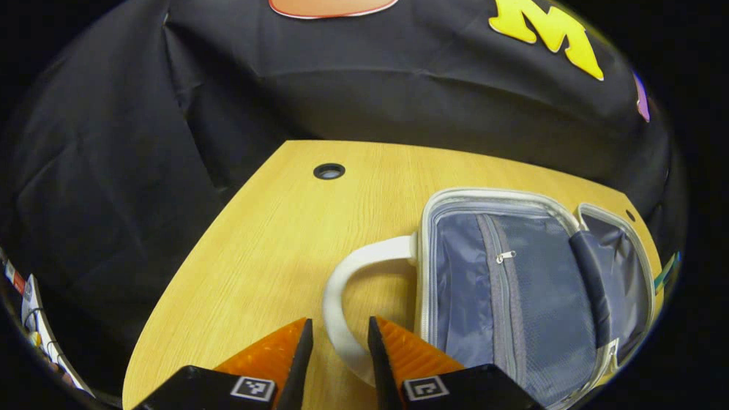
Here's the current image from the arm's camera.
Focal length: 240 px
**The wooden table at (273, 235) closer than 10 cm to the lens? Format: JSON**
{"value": false}

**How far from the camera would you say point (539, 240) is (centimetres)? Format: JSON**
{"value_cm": 19.1}

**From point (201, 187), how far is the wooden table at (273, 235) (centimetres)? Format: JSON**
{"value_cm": 39.6}

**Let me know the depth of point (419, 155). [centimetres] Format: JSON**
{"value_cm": 40.5}

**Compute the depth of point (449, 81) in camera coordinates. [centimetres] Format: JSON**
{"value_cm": 33.9}

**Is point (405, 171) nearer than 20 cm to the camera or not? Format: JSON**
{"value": false}

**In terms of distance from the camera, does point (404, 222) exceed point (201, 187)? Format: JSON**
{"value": false}

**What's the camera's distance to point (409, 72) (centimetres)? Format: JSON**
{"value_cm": 33.9}

